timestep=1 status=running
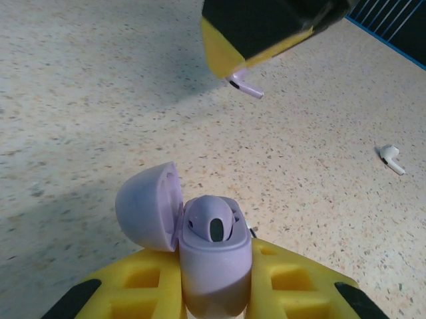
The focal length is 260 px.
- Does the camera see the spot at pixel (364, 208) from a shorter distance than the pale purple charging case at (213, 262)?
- No.
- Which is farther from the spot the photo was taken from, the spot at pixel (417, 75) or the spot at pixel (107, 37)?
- That would be the spot at pixel (417, 75).
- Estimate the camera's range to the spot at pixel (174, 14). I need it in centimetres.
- Close to 34.1 centimetres.
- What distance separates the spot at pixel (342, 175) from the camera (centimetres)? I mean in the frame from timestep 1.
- Maybe 23.5 centimetres.
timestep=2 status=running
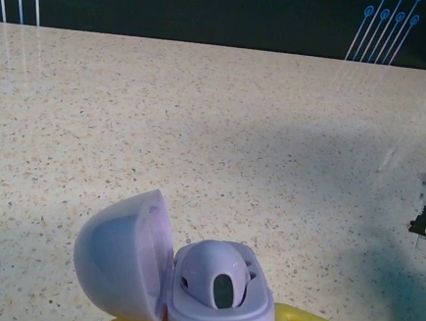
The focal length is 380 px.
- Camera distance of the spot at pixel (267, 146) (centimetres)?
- That's 41.1 centimetres.
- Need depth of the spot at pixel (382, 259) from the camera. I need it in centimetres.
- About 32.3 centimetres.
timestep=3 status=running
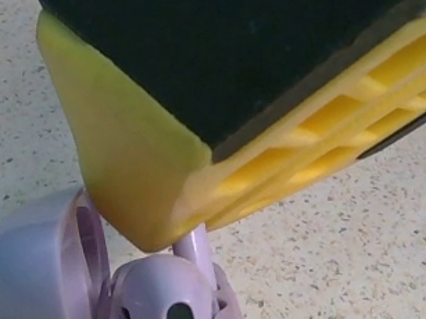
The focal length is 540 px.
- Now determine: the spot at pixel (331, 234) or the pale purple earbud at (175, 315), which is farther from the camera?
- That's the spot at pixel (331, 234).
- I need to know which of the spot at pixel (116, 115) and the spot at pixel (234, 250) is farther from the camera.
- I think the spot at pixel (234, 250).
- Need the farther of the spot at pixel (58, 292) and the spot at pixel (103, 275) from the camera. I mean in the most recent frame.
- That would be the spot at pixel (103, 275).
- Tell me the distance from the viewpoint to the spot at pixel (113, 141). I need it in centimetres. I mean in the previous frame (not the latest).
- About 35.2 centimetres from the camera.
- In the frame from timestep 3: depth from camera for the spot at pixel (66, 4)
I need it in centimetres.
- I'd estimate 7.0 centimetres.
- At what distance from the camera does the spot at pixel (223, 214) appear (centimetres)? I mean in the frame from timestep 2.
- Depth: 31.7 centimetres.
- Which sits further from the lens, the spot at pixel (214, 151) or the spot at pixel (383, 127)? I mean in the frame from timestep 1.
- The spot at pixel (383, 127) is the more distant one.
